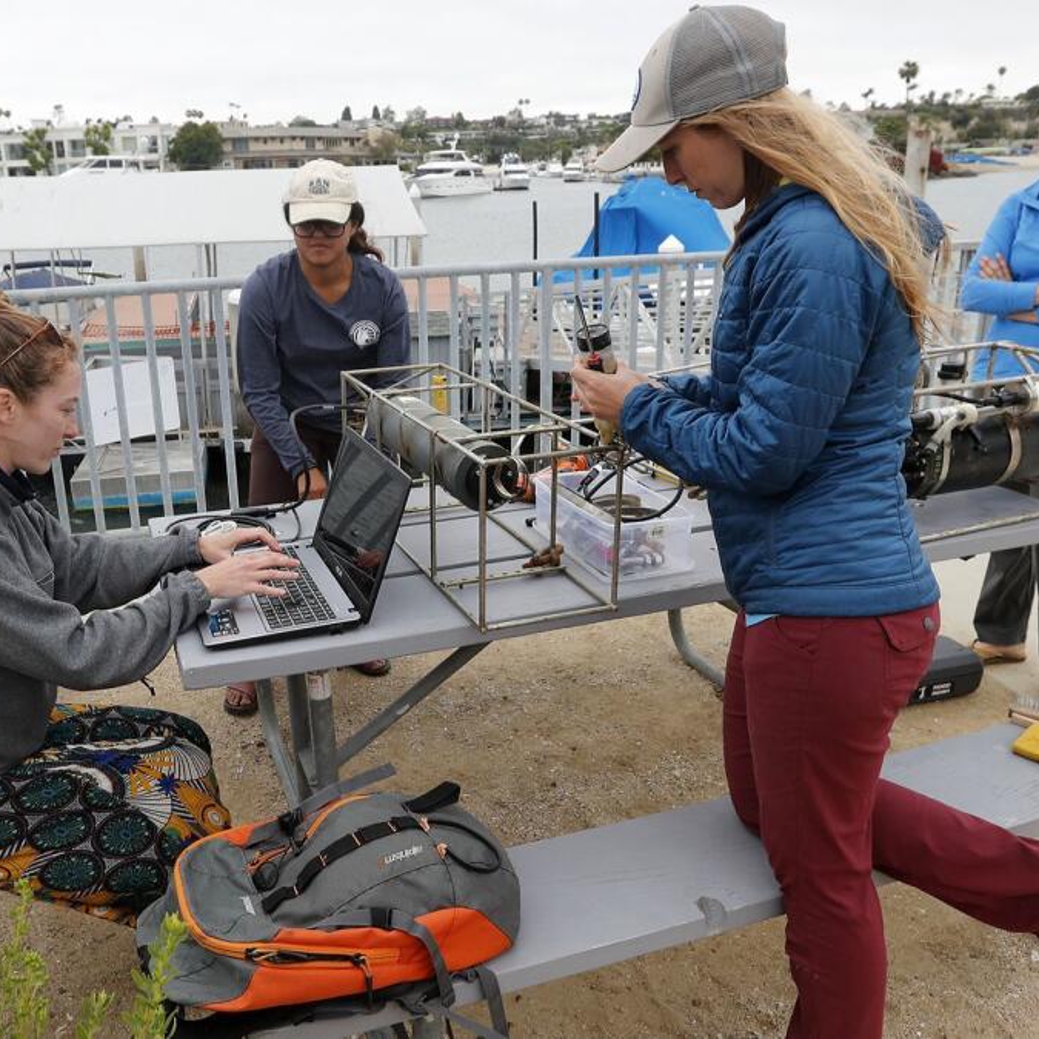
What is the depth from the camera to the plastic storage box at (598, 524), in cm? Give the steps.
Edges: (534, 523), (692, 532)
True size across the view ≈ 35.7 cm
Size in pixels = √((692 - 534)² + (532 - 523)²) = 158 px
Focal length ≈ 1030 px
Distance from the camera = focal length × true size / size in pixels = 1030 × 35.7 / 158 = 232.7 cm
